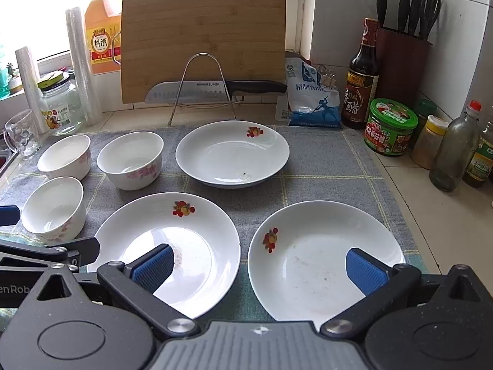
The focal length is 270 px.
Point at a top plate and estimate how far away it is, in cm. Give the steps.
Location: (222, 154)
Edge pixels: (175, 154), (289, 154)
Span in pixels = 289 - 175 = 114 px
Actual span ≈ 17.7 cm
Distance from the camera = focal length · actual span / span in pixels = 270 · 17.7 / 114 = 41.9 cm
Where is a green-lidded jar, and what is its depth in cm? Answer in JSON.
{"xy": [390, 125], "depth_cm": 43.6}
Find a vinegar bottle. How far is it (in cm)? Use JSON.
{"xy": [103, 11], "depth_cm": 43.9}
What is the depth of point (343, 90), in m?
0.552
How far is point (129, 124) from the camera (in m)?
0.540
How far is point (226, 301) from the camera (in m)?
0.263
